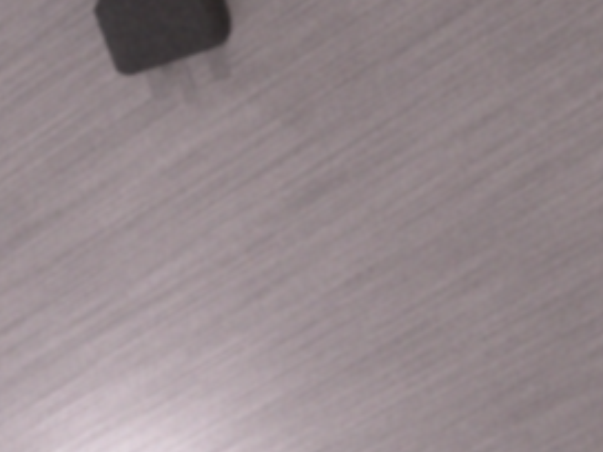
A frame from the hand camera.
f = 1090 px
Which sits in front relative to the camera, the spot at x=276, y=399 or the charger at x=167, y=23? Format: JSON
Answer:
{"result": "charger at x=167, y=23"}
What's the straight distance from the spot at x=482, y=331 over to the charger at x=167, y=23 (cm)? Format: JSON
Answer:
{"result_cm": 18.3}
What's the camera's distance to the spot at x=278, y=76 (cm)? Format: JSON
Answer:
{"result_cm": 39.9}
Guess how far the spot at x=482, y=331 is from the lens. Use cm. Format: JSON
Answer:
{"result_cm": 44.3}
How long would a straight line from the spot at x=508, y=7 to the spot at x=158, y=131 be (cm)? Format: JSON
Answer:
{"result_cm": 13.1}
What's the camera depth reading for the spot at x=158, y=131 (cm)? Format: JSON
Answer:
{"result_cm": 40.3}
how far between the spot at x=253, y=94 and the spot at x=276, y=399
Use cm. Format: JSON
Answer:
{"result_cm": 12.9}
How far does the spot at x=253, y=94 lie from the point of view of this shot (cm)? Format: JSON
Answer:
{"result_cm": 40.1}
